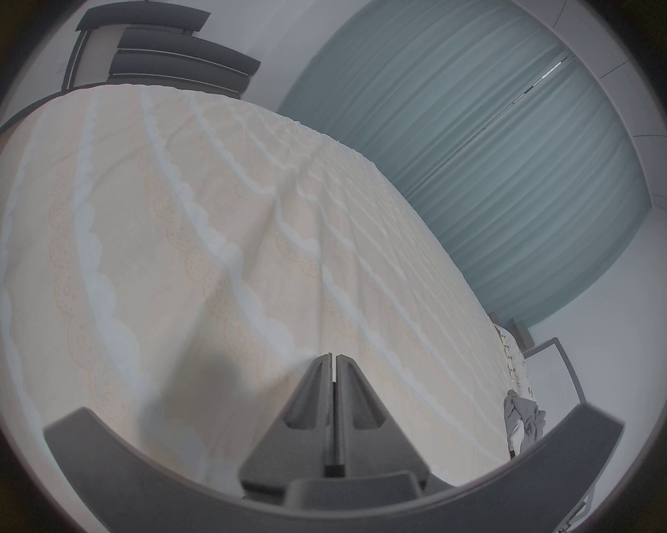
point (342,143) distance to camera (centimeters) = 140.0
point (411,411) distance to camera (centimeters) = 13.6
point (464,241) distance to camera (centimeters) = 124.1
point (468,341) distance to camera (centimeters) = 36.2
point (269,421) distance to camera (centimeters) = 7.4
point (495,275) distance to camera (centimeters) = 119.3
